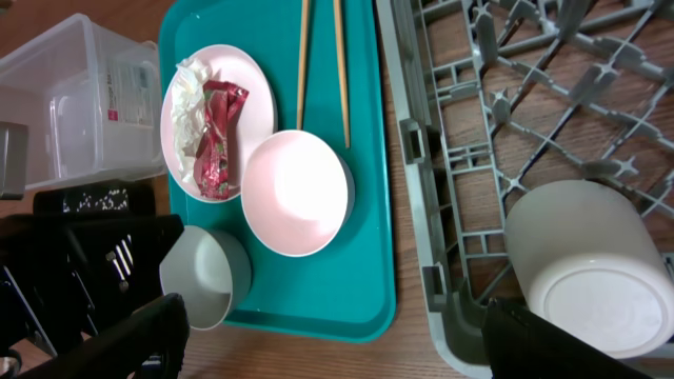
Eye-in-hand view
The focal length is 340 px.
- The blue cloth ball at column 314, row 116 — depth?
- no blue cloth ball in this image
- In this picture, how far from the camera is the surface at column 577, row 274?
- 15.4 centimetres
- Compute the depth of the surface at column 382, row 359 in camera coordinates.
- 34.0 centimetres
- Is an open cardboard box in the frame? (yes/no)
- no
- Locate a white cup and estimate the distance from the camera (cm).
- column 589, row 275, 15.2 centimetres
